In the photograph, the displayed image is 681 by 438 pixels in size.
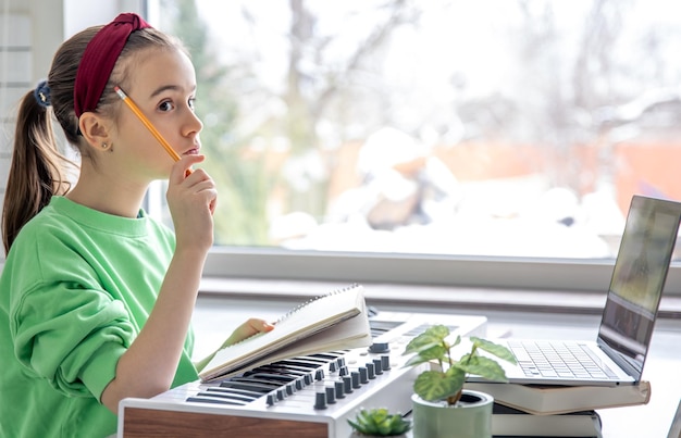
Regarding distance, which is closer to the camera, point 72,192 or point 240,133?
point 72,192

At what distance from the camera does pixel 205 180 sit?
1.21 meters

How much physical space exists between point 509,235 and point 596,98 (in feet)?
1.20

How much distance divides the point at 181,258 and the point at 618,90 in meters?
1.24

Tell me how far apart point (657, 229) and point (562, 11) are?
39.6 inches

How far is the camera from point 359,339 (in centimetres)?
107

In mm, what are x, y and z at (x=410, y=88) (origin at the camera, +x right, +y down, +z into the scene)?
(164, -306, 2176)

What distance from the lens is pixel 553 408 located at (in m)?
1.05

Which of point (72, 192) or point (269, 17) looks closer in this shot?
point (72, 192)

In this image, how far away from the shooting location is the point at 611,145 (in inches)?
80.8

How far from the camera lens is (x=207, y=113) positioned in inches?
90.7

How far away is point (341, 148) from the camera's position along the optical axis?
2.23 m

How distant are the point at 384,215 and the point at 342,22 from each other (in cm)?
47

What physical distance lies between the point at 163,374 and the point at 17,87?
1.25 meters

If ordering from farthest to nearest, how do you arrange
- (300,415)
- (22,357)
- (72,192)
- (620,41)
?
(620,41)
(72,192)
(22,357)
(300,415)

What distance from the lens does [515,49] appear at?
2105mm

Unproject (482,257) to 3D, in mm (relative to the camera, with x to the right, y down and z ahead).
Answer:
(332, 89, 2174)

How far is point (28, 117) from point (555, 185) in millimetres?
1181

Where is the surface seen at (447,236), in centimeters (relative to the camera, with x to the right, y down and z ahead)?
(25, 4, 219)

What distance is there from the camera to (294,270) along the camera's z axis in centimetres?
225

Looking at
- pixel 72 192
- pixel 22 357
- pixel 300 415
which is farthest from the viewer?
pixel 72 192

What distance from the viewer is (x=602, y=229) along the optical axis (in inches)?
82.1
